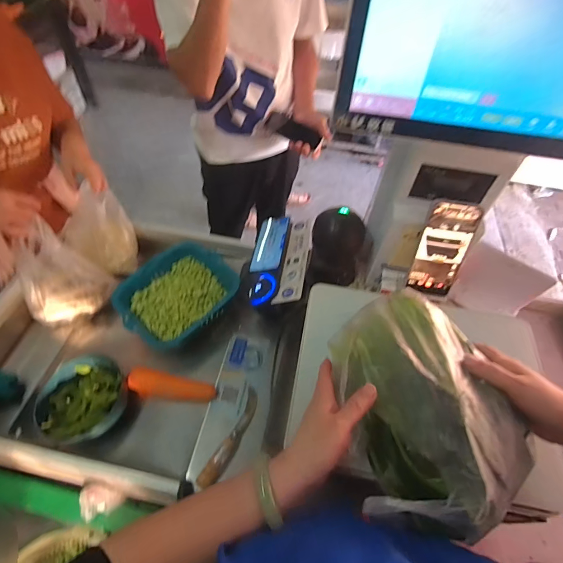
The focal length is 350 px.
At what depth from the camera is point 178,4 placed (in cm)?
73.3

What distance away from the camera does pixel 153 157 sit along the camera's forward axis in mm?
2410

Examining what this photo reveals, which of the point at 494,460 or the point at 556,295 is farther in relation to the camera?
the point at 556,295

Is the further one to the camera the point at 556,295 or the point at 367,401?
the point at 556,295

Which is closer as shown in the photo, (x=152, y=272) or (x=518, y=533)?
(x=518, y=533)

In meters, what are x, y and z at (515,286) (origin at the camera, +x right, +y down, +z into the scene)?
(0.394, 0.009, 0.585)

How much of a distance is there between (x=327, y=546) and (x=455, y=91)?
456 mm

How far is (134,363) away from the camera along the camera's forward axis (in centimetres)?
86.6

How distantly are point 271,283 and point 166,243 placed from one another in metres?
0.401

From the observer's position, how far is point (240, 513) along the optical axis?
0.996ft

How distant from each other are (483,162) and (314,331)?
1.071 ft

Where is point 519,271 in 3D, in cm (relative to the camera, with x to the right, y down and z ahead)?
(38.4, -1.6, 56.0)

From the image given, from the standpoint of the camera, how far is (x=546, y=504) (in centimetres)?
40.3

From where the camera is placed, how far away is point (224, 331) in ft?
2.462

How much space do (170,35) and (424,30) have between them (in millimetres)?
629

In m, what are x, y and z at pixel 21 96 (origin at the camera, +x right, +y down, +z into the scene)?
(-0.525, -0.375, 0.701)

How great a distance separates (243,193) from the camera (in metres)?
1.211

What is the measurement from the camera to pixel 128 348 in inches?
33.90

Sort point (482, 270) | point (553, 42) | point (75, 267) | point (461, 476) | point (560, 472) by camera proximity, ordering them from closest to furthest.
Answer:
point (461, 476)
point (553, 42)
point (560, 472)
point (482, 270)
point (75, 267)

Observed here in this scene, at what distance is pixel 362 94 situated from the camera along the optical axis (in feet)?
1.312

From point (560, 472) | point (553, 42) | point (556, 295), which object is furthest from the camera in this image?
point (556, 295)

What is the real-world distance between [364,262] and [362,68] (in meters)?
0.382

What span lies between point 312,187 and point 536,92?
6.895 ft
